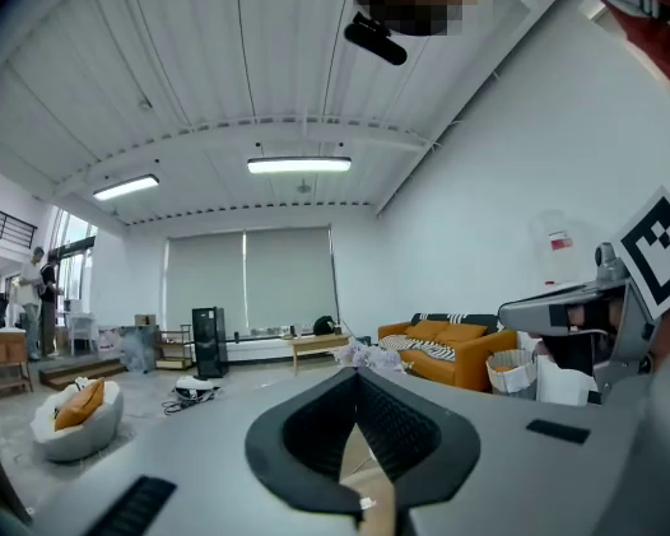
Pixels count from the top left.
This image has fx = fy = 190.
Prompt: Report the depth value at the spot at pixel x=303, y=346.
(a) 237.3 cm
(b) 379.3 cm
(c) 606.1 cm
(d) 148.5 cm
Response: a

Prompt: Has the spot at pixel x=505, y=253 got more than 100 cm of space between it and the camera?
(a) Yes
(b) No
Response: a

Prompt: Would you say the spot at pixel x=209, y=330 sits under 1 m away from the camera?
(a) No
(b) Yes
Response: a

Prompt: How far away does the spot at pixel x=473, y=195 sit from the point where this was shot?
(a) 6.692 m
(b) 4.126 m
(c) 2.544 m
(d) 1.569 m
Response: d

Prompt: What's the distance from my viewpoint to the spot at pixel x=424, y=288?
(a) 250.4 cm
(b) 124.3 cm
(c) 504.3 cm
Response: a

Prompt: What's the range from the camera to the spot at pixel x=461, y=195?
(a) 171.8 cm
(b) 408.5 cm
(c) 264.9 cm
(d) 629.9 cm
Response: a

